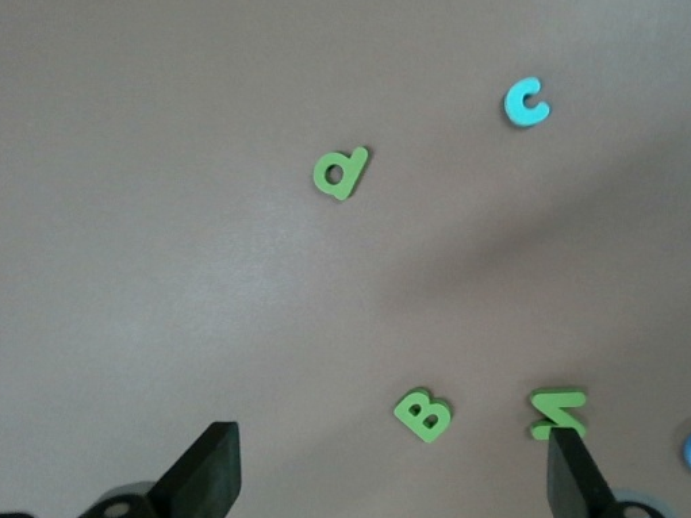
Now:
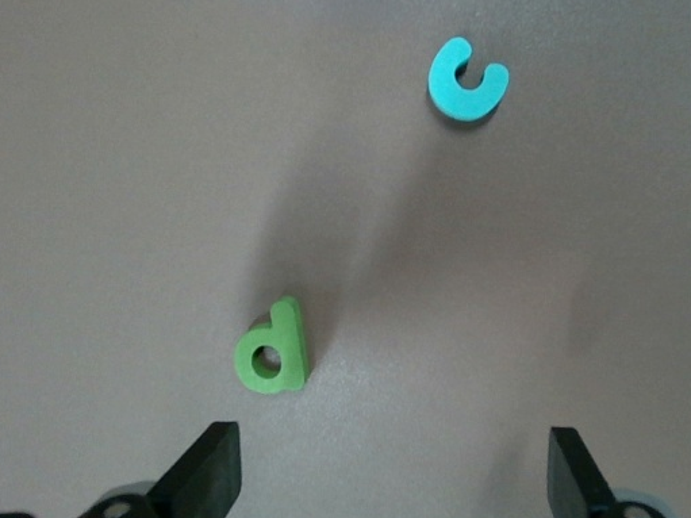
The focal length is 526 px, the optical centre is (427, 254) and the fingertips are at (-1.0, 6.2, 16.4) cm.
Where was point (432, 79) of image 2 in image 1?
[507, 100]
